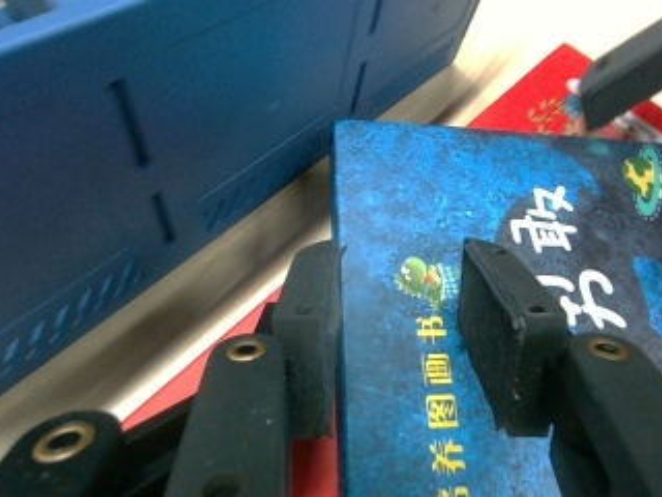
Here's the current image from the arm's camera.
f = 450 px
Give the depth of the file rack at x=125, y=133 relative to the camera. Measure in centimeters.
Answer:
Approx. 9.6 cm
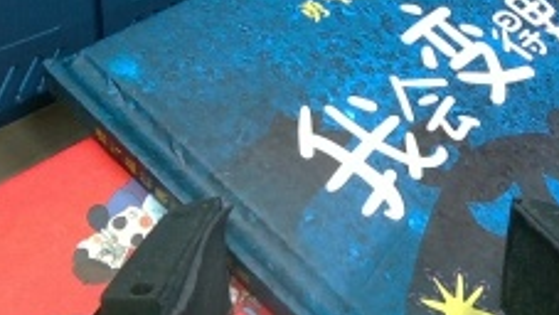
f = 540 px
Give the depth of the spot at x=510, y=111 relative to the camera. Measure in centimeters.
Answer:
Approx. 13.4 cm
